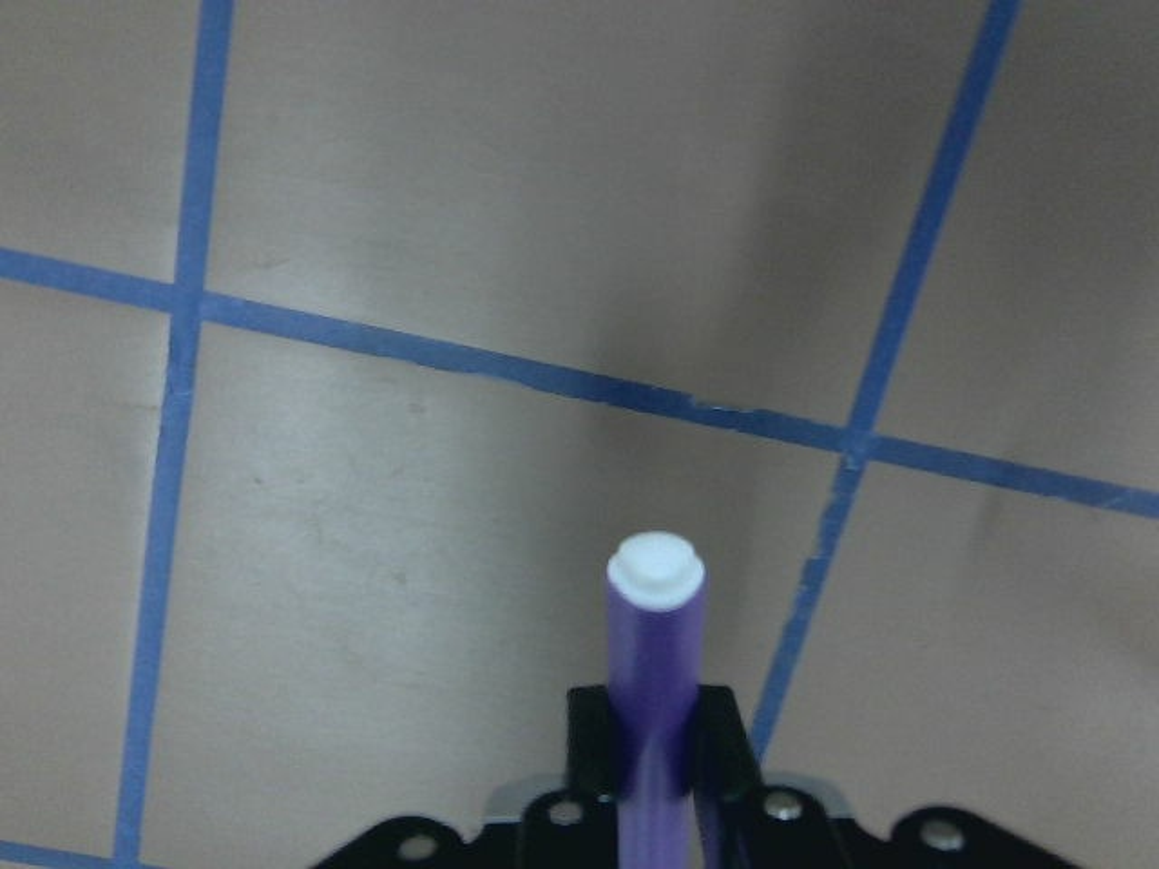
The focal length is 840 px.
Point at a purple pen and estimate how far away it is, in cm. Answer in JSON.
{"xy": [654, 569], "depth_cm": 12.8}
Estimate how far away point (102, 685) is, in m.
0.323
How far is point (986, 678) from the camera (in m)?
0.335
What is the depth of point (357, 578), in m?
0.314
